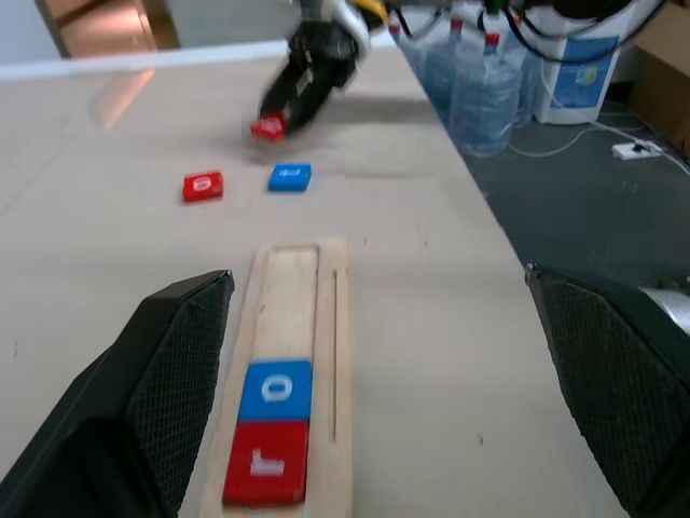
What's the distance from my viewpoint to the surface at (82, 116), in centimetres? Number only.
45.3
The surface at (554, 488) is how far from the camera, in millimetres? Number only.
146
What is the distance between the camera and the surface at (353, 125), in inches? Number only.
14.9
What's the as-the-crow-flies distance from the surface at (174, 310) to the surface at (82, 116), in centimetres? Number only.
49.0
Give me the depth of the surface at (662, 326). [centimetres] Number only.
6.6
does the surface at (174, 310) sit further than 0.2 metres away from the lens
no
